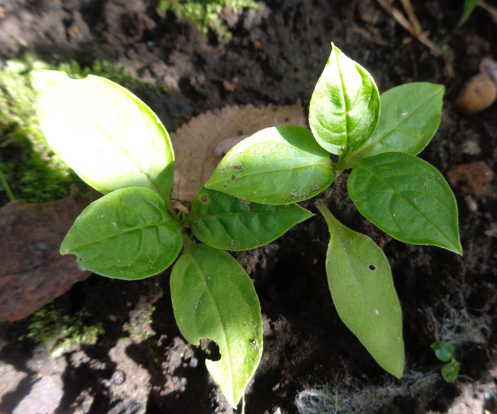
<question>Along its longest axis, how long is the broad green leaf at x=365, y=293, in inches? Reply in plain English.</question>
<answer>Roughly 1.9 inches.</answer>
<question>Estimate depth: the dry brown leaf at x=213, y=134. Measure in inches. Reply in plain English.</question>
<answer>Close to 5.2 inches.</answer>
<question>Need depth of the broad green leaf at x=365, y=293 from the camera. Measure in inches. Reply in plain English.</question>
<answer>I'd say 4.3 inches.</answer>
